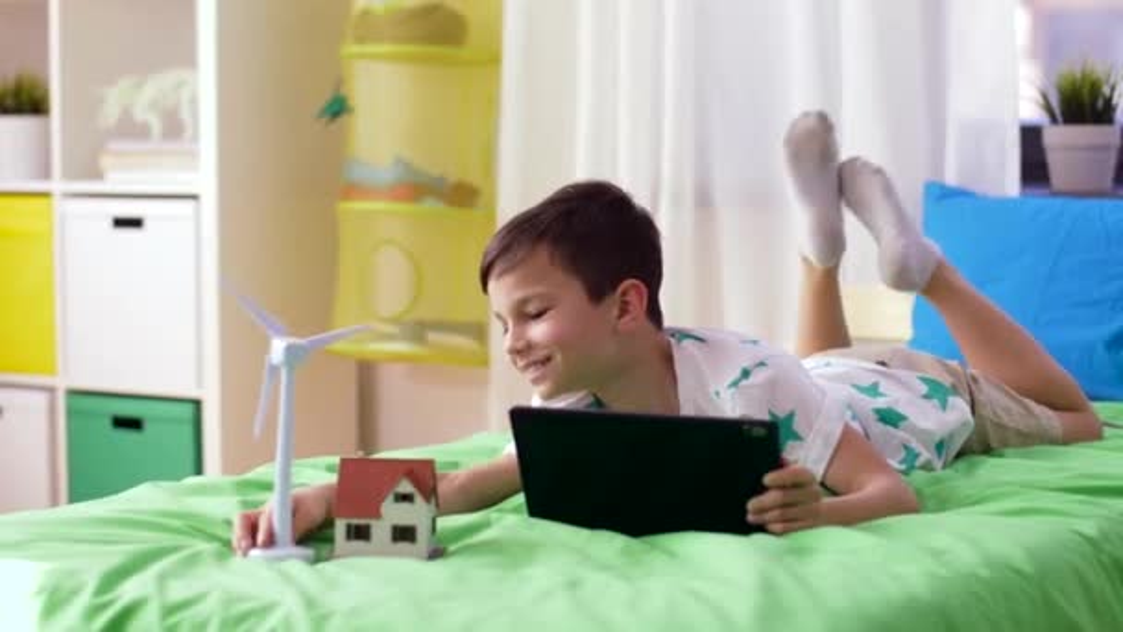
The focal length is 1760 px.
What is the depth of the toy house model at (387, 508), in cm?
150.2
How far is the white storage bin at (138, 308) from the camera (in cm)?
330.9
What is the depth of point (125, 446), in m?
3.334
